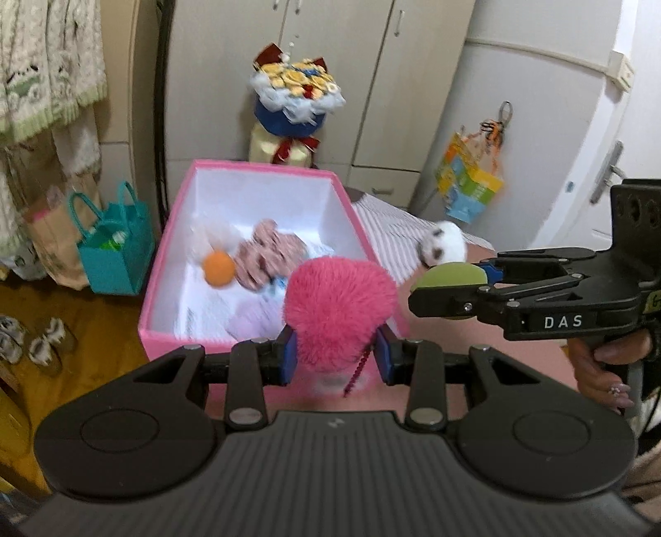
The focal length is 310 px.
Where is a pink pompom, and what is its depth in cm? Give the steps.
Pixel: (338, 300)
Opposite edges: (330, 371), (346, 258)
Apparent size = √((346 − 330)² + (371 − 258)²) = 114 px
True size ≈ 5.4 cm
Depth = focal length × true size ÷ apparent size = 310 × 5.4 ÷ 114 = 14.7 cm
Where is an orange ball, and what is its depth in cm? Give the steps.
Pixel: (219, 267)
Opposite edges: (215, 251), (223, 286)
Apparent size = √((223 − 215)² + (286 − 251)²) = 36 px
True size ≈ 4.3 cm
Depth = focal length × true size ÷ apparent size = 310 × 4.3 ÷ 36 = 37.0 cm
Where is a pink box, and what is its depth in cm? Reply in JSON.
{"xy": [308, 204], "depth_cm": 46.1}
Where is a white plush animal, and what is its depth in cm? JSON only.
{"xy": [444, 243], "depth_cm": 46.0}
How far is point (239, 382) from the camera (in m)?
0.077
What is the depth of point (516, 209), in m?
0.821
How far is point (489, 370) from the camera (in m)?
0.076
